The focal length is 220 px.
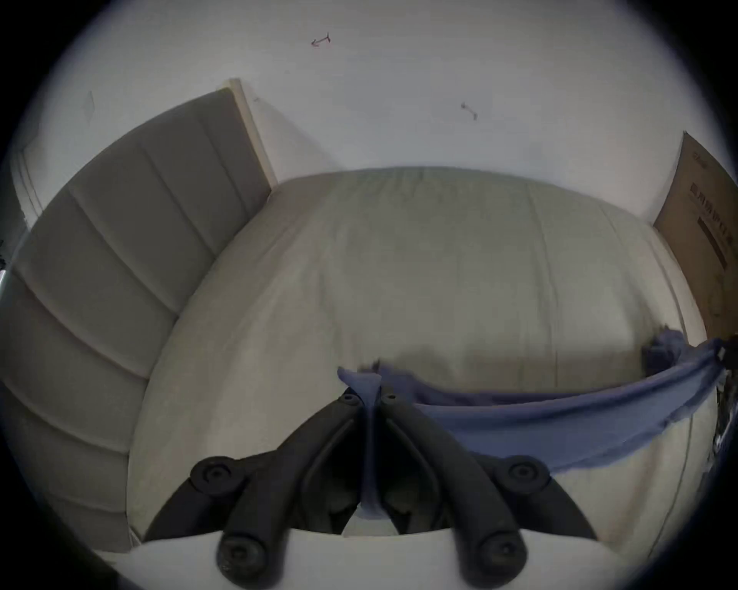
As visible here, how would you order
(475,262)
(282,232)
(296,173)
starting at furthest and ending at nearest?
(296,173), (282,232), (475,262)

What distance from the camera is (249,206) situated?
0.517m

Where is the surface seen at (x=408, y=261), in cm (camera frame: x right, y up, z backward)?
(5.6, 5.0, -30.3)

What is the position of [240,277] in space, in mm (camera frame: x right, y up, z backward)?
(-227, 32, -342)

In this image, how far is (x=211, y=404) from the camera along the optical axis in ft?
0.687

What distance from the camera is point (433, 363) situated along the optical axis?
0.699ft

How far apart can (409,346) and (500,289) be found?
14.4cm

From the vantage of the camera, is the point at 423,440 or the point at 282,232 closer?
the point at 423,440

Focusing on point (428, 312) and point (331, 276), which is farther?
point (331, 276)

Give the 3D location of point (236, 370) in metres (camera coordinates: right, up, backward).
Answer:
(-0.168, -0.095, -0.235)

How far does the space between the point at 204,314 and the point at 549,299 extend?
53.0 centimetres

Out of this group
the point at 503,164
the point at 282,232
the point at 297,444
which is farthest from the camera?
the point at 503,164

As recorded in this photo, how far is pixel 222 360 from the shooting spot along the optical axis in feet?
0.810

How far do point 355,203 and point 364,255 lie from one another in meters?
0.163

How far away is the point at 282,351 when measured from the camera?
0.244 meters

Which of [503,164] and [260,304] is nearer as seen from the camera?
[260,304]

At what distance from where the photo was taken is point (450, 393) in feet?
0.612

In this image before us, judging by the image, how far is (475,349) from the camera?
0.702 feet

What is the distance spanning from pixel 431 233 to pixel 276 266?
259 mm

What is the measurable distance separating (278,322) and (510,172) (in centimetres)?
67.6

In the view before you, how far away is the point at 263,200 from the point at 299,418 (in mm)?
609

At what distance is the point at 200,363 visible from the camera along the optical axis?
0.248 metres

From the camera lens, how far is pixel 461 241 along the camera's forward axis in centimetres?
31.5
